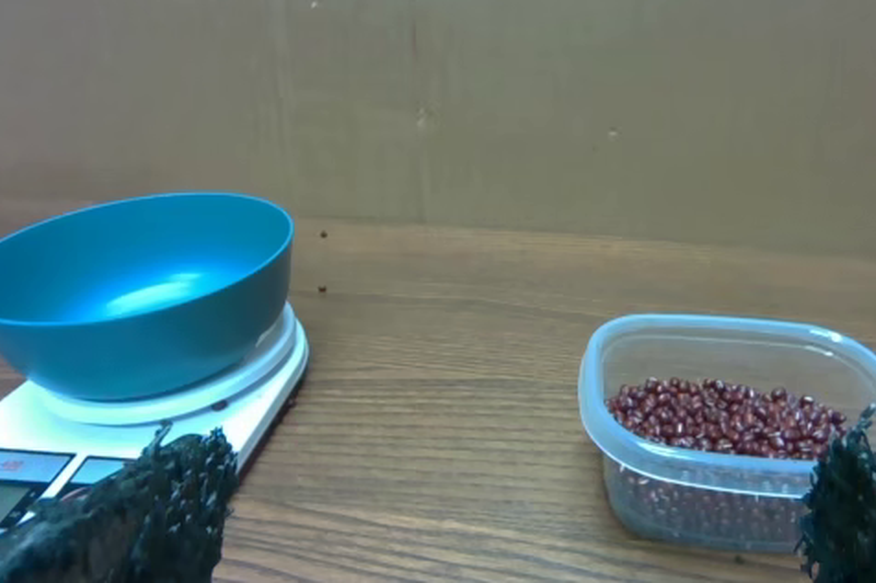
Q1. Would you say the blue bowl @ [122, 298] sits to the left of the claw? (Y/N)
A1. Y.

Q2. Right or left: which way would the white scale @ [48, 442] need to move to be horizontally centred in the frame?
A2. Right.

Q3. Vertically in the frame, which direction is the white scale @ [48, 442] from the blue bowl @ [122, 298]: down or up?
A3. Down.

